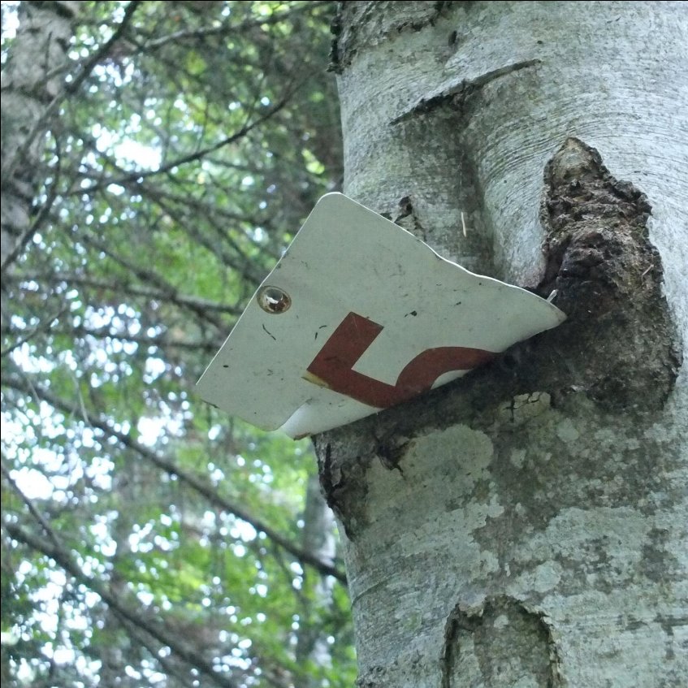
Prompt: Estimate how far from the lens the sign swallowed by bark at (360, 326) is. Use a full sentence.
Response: In this image, the depth of the sign swallowed by bark at (360, 326) is roughly 23.3 inches.

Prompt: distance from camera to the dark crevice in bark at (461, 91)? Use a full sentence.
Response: The depth of the dark crevice in bark at (461, 91) is 27.4 inches.

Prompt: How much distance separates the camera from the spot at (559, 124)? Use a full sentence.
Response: The spot at (559, 124) is at a depth of 25.8 inches.

